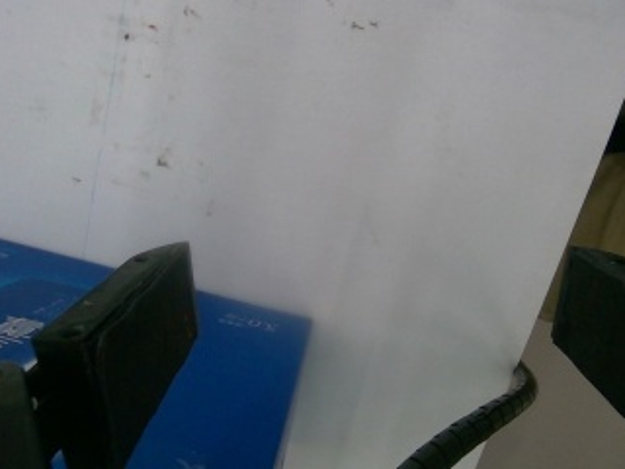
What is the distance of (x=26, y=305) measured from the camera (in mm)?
213

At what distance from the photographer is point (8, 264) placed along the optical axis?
0.252m

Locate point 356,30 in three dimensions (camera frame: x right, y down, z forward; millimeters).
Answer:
(26, -119, 245)

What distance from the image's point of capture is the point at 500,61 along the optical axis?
0.789 feet

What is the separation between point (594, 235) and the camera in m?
0.352

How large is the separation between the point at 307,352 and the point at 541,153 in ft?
0.635

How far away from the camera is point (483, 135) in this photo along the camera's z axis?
0.816 ft

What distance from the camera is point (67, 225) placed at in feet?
0.931

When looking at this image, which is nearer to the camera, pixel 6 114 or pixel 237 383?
pixel 237 383

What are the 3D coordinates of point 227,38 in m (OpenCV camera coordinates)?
(-0.050, -0.116, 0.252)

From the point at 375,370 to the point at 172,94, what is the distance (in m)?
0.218

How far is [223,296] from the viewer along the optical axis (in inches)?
11.12

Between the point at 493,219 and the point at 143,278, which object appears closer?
the point at 143,278

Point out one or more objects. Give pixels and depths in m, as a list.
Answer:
- box [213,391]: 0.186 m

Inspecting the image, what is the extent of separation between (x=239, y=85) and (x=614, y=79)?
0.220 meters

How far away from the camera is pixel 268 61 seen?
25.3 cm

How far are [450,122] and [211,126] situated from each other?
14.4 centimetres

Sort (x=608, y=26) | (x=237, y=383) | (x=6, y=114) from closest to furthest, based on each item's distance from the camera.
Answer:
1. (x=237, y=383)
2. (x=608, y=26)
3. (x=6, y=114)
